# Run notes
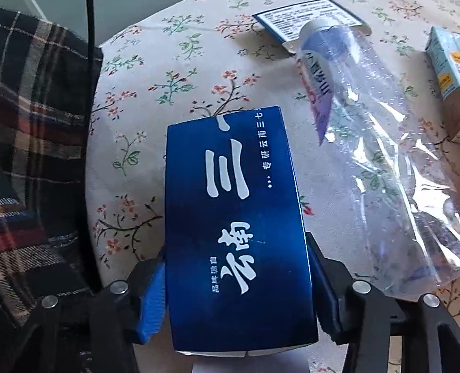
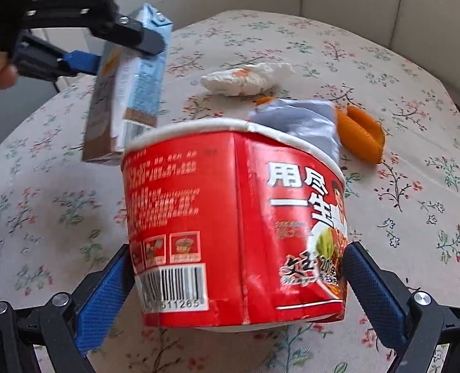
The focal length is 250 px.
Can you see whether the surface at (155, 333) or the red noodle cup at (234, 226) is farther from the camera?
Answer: the surface at (155, 333)
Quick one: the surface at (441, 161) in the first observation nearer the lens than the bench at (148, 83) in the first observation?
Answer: yes
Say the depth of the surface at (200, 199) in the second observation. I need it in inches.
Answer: approx. 3.4 inches
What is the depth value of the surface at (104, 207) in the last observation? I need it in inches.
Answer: approx. 7.6 inches
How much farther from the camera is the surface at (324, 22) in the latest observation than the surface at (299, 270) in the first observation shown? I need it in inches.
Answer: 28.0 inches
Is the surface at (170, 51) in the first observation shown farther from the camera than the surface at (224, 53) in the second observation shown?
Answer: no
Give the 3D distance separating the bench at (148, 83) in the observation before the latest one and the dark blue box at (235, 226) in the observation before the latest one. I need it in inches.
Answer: approx. 6.1 inches
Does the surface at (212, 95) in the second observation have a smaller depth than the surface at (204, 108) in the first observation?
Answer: no
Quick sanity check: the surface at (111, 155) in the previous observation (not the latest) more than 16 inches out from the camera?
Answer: no
